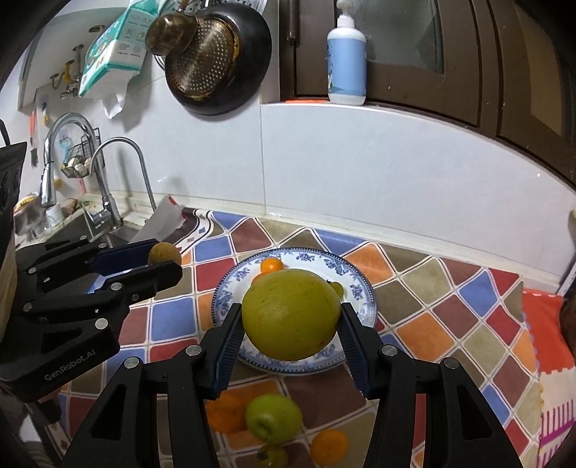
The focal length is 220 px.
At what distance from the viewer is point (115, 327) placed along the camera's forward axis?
0.240ft

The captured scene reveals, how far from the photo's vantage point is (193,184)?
452 millimetres

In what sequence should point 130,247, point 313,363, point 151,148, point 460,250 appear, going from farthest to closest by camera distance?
point 151,148, point 460,250, point 313,363, point 130,247

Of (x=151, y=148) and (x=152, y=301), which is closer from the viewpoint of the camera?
(x=152, y=301)

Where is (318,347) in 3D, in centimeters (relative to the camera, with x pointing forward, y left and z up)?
(10.2, -1.4, -4.9)

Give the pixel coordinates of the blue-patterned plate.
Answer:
[365,288]

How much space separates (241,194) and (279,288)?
0.354 m

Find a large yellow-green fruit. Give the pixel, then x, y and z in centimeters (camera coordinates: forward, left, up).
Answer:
(291, 315), at (9.7, 0.0, -3.1)

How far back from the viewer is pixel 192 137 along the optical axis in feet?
1.256

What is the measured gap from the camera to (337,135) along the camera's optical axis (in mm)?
296

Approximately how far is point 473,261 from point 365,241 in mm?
210

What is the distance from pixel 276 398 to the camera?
15.7 centimetres

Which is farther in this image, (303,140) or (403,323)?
(303,140)

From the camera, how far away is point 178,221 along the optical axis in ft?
1.498

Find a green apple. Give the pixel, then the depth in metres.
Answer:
(274,417), 0.139 metres

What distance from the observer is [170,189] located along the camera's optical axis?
488 millimetres

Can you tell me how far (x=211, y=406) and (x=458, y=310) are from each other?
35.7 cm

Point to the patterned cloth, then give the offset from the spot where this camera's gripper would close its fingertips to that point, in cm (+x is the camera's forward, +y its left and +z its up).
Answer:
(450, 306), offset (14.5, -24.9, -5.6)

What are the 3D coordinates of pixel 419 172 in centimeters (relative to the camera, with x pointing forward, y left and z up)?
(27.9, -19.2, 11.2)

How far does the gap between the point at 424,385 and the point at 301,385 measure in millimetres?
175

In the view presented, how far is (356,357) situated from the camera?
0.079 m
